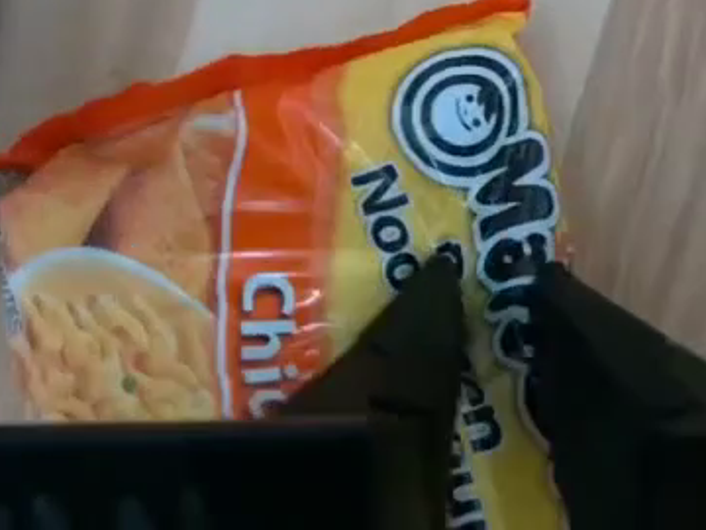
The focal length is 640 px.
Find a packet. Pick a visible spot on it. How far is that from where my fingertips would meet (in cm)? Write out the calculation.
Where the fingertips would meet: pixel (495, 294), depth ≈ 11.0 cm
Packet: pixel (236, 203), depth ≈ 9.4 cm
Ahead = object depth − fingertip depth = 9.4 − 11.0 = -1.6 cm
Right of the fingertips ≈ -4.0 cm
Down from the fingertips ≈ -1.6 cm
Straight-line distance = √(ahead² + right² + down²) = √((-1.6)² + (-4.0)² + (-1.6)²) = 4.6 cm
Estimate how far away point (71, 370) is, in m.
0.094
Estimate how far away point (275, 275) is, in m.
0.095
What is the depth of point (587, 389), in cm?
7.4
